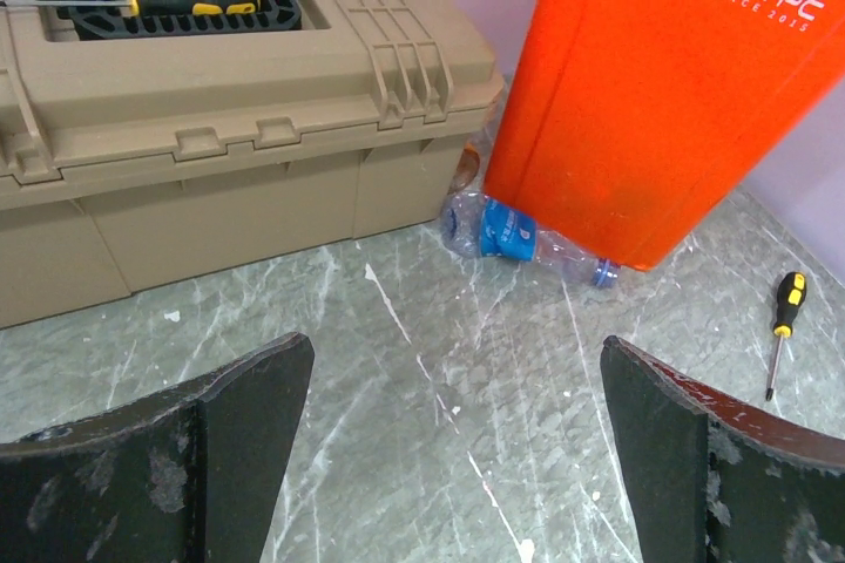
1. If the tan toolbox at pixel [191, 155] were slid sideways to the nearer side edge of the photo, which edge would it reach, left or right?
left
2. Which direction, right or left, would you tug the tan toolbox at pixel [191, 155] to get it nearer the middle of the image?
right
